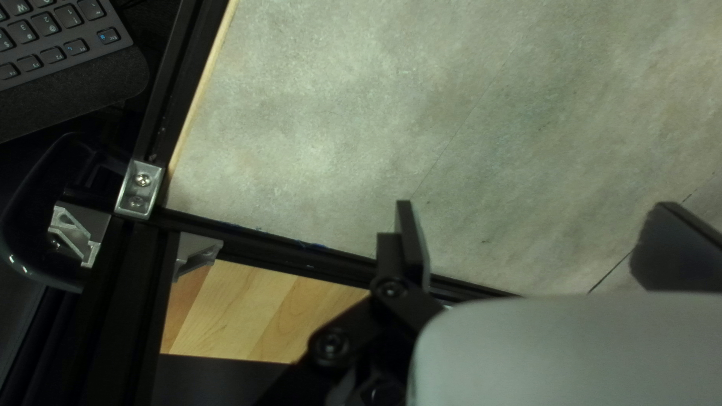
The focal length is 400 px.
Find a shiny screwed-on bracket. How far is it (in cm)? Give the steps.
Pixel: (139, 189)
Endpoints: (131, 216), (148, 163)
Apparent size = √((148 - 131)² + (216 - 163)²) = 56 px
Physical size ≈ 3.4 cm
Distance from the camera = focal length · physical size / apparent size = 400 · 3.4 / 56 = 24.3 cm
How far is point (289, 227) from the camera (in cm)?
30.9
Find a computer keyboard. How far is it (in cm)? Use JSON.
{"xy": [49, 30], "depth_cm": 32.6}
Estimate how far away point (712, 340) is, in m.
0.070
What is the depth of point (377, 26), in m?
0.238
